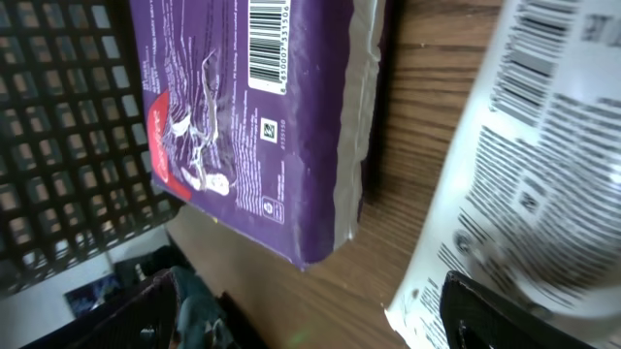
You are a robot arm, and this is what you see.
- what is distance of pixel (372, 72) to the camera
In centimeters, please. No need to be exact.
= 12
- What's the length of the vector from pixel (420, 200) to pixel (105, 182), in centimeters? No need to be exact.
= 38
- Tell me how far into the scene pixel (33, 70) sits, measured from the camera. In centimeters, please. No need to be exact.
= 34
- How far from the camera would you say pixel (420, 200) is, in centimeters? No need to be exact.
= 15
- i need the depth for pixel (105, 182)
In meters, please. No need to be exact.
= 0.38
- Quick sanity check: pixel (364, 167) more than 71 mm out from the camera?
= Yes.
